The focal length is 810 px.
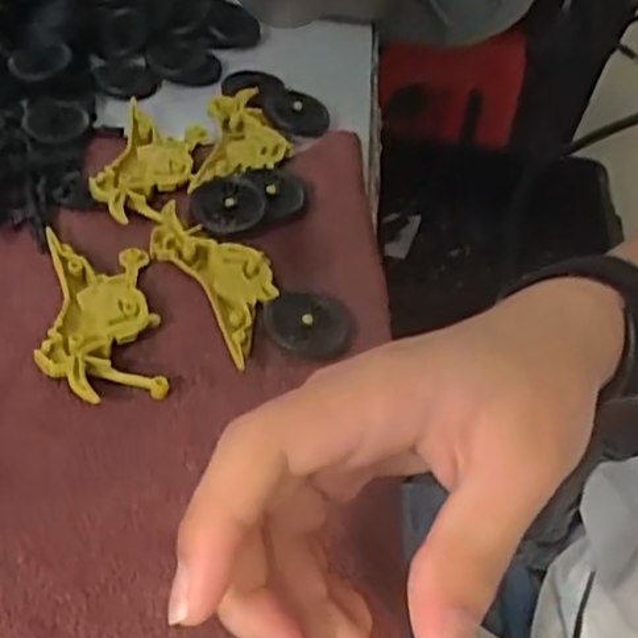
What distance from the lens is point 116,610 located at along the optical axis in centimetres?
25.8

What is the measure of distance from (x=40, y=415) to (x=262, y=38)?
0.341 meters

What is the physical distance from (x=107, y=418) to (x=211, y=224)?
12.2 centimetres

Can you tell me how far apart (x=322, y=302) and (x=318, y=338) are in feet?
0.069

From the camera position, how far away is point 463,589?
19.6 centimetres

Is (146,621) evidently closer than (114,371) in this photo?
Yes

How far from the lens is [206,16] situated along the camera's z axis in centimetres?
53.5

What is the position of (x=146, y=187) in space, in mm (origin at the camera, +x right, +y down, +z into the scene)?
(-88, -67, 409)

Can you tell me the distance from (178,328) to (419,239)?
0.905 metres

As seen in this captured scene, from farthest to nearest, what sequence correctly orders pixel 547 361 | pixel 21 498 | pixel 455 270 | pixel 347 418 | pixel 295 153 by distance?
pixel 455 270 > pixel 295 153 > pixel 21 498 > pixel 547 361 > pixel 347 418

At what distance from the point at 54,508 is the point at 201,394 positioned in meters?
0.078

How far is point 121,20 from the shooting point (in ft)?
1.727

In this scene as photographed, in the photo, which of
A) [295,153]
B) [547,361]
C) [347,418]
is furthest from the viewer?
[295,153]

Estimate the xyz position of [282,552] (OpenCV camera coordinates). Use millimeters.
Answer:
(-10, 65, 220)

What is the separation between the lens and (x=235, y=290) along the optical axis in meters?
0.365

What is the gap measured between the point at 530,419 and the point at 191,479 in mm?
140

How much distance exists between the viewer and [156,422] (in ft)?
1.034

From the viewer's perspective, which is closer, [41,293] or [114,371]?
[114,371]

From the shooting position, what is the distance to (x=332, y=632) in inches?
8.61

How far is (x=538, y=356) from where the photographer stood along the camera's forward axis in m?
0.240

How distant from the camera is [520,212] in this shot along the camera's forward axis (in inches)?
49.52

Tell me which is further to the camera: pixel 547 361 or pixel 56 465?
pixel 56 465

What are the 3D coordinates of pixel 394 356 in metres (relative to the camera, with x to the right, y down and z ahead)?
(0.019, 0.010, 0.216)
